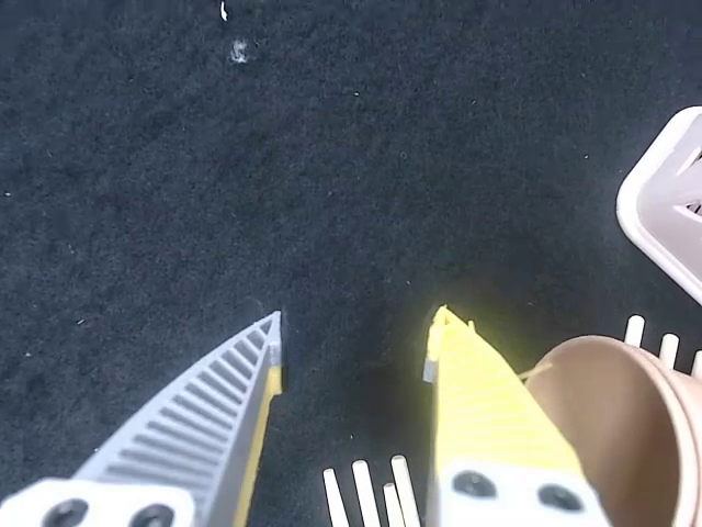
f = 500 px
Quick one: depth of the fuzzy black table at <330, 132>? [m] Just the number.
0.193
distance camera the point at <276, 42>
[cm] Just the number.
19.4
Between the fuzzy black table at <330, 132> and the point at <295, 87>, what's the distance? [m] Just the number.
0.022
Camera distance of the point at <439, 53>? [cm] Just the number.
20.2
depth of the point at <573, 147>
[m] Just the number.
0.205
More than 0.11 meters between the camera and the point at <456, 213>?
yes
